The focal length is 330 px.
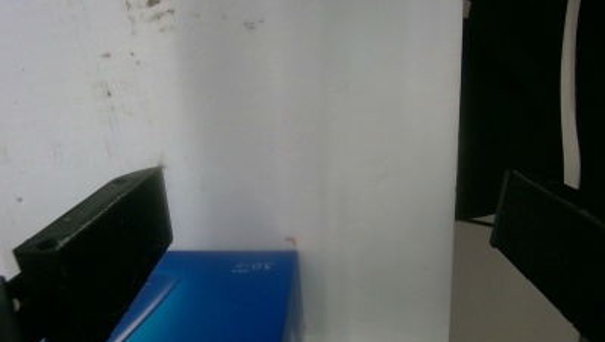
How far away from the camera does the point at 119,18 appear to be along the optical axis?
26.5 centimetres

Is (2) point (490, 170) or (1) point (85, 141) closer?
(1) point (85, 141)

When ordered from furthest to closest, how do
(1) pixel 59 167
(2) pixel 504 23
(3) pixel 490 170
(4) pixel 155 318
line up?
(3) pixel 490 170 > (2) pixel 504 23 > (1) pixel 59 167 > (4) pixel 155 318

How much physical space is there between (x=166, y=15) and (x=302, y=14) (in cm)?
11.1

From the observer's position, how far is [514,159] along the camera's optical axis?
1.174 feet

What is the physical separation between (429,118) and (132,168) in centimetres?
26.5

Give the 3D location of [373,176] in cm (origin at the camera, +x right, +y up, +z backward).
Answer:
(6.1, -0.5, -28.4)

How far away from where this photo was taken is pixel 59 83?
283 mm

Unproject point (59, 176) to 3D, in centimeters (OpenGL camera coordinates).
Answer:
(-23.1, -0.5, -30.7)

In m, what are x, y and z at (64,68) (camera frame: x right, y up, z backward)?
(-0.206, 0.089, -0.279)

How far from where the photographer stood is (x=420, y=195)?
11.26 inches

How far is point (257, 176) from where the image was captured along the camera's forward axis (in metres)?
0.292

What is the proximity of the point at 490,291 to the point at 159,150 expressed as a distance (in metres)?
1.071

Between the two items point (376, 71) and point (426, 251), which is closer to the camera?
point (376, 71)

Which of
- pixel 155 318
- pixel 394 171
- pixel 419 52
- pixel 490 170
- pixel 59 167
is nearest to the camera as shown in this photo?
pixel 155 318

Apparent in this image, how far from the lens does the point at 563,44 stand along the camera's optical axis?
0.316 meters

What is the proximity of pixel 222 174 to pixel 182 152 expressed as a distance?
0.040 metres

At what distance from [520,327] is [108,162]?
4.052 feet

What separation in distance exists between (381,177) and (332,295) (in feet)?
0.414

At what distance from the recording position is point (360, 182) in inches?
11.29

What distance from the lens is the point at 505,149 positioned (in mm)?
358

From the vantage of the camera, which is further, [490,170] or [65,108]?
[490,170]

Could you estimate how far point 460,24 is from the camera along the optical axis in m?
0.248
